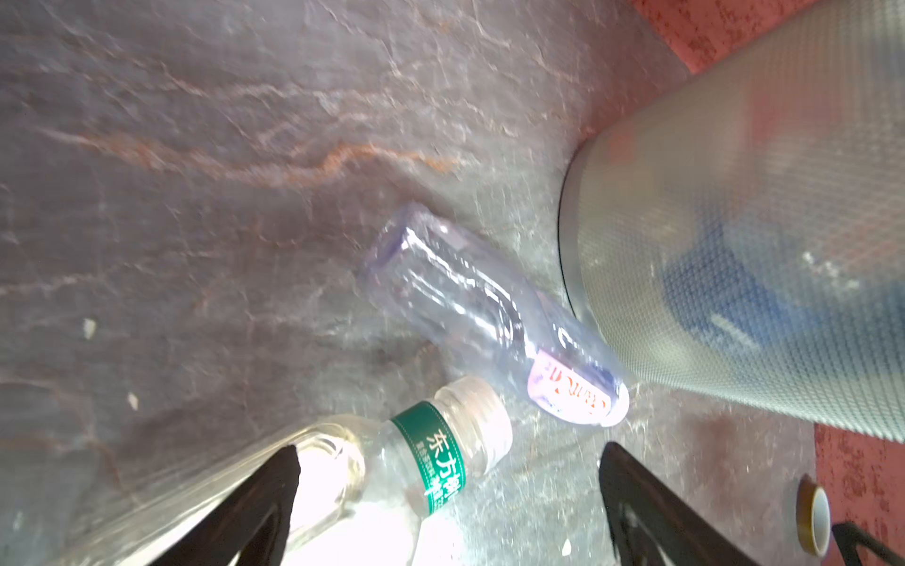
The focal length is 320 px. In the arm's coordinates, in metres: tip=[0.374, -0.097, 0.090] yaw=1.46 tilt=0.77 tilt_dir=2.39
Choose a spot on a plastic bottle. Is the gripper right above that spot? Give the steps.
Plastic bottle: pixel (510, 323)
Spot straight below the gripper: (366, 405)
Gap right in the picture ≈ 0.051 m
Gap up in the picture ≈ 0.040 m
Picture right, in the arm's axes = (cos(yaw), sin(yaw)) = (cos(1.46), sin(1.46)) = (0.111, 0.994)
Picture up, in the arm's axes = (-sin(yaw), cos(yaw)) = (-0.994, 0.111)
Move = gap right * picture right + gap up * picture up = 0.051 * (0.111, 0.994) + 0.040 * (-0.994, 0.111) = (-0.034, 0.055) m
Goal = tip + move = (0.374, -0.097) + (-0.034, 0.055) = (0.340, -0.042) m
Length of the move = sqrt((-0.034)^2 + 0.055^2) = 0.065 m
Lined up (within 0.02 m)? 0.065 >= 0.02, so no
